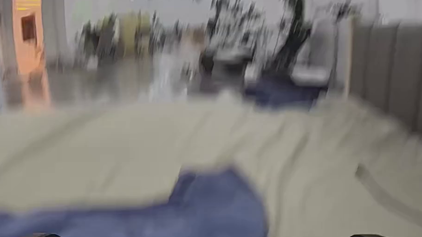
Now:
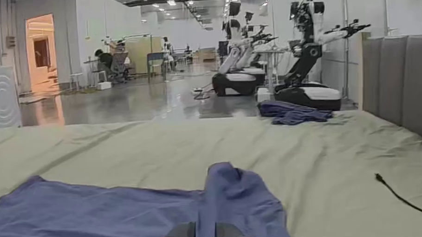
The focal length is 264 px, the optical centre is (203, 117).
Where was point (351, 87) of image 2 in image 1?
[339, 69]
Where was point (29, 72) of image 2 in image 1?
[15, 49]
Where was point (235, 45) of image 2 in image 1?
[223, 24]
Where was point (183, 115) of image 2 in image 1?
[170, 93]
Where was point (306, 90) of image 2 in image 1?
[293, 71]
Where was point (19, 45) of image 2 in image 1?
[5, 22]
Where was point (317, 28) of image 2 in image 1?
[308, 8]
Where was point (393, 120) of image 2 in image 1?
[379, 107]
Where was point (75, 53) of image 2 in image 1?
[62, 30]
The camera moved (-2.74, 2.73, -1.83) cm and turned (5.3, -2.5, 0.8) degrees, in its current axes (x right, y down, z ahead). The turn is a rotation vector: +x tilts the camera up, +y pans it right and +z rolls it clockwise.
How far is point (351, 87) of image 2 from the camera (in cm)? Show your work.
Same point in image 1: (339, 69)
Lens distortion: too large to triangulate
Estimated depth ≈ 325.2 cm
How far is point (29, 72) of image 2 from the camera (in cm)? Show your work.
Same point in image 1: (15, 49)
Lens distortion: too large to triangulate
Estimated depth ≈ 695.7 cm
